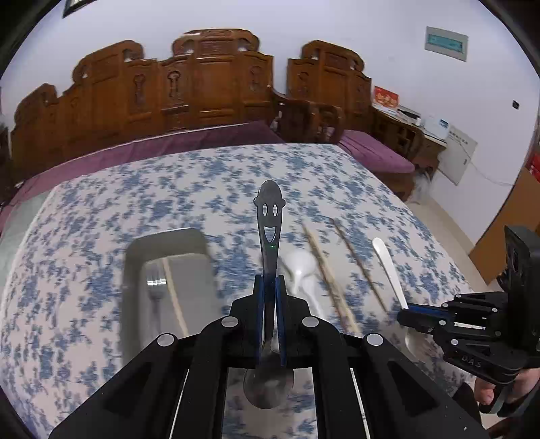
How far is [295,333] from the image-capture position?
76 mm

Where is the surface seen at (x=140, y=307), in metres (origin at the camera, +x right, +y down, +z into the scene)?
(-0.178, 0.107, 0.231)

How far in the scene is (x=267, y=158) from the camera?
0.568 metres

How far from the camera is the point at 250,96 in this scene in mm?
1052

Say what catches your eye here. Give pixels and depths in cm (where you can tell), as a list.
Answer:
- steel smiley-handled spoon (269, 216)
- grey rectangular tray (135, 257): 25.5 cm

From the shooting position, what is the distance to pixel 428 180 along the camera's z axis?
135.0cm

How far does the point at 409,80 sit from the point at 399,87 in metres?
0.172

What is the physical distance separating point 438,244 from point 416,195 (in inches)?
53.03

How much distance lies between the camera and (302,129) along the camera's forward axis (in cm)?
79.7

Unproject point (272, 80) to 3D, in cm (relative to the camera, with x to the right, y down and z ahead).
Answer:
(1.8, -91.5, 103.8)

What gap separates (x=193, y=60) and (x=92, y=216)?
3.481 feet

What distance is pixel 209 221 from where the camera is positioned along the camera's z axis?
368 millimetres

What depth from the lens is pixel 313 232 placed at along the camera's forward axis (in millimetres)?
372

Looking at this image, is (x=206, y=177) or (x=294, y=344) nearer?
(x=294, y=344)

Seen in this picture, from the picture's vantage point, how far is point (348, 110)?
49.50 inches

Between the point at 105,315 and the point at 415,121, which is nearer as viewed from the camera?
the point at 105,315

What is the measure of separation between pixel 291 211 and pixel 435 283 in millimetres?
333

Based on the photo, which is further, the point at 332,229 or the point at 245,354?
the point at 332,229
